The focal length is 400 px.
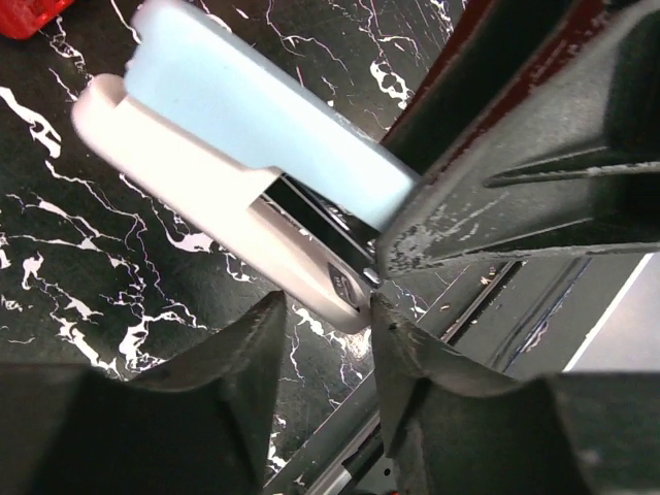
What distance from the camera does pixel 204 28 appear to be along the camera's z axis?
80 millimetres

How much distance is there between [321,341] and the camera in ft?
1.075

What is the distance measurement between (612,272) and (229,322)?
1.403 ft

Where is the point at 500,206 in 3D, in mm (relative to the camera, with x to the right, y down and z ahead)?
(45, -12, 107)

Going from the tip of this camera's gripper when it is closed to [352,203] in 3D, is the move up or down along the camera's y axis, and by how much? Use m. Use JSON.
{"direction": "up", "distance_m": 0.032}

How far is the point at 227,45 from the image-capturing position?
0.082 metres

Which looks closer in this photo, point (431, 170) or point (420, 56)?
point (431, 170)

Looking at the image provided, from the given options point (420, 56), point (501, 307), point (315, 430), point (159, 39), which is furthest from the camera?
point (501, 307)

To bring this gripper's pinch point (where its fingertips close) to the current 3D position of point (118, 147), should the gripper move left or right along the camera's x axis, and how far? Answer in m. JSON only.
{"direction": "left", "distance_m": 0.047}

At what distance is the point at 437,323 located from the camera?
0.378 m

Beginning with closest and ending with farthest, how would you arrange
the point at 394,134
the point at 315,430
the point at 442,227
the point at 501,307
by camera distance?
the point at 442,227 → the point at 394,134 → the point at 315,430 → the point at 501,307

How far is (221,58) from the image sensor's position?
3.25 inches

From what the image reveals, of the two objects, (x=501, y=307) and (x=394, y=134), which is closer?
(x=394, y=134)

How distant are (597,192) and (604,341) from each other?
1.418 feet

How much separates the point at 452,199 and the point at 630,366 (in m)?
0.507

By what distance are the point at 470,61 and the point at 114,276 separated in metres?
0.256

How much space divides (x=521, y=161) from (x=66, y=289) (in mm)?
279

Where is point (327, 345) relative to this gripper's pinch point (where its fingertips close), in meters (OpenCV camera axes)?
(-0.001, 0.058, 0.180)

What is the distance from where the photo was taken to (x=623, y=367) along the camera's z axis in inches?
18.13

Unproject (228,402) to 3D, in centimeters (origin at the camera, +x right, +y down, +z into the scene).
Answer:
(-1.8, 2.6, 6.9)

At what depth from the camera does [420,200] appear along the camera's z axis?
104 mm

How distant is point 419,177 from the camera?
112mm

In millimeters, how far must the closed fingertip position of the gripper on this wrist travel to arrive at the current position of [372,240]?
39

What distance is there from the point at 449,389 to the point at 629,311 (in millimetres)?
523

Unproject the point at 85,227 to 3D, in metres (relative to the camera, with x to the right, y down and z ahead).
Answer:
(-0.165, -0.016, 0.267)

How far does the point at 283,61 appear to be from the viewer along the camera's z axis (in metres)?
0.322

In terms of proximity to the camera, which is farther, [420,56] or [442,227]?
[420,56]
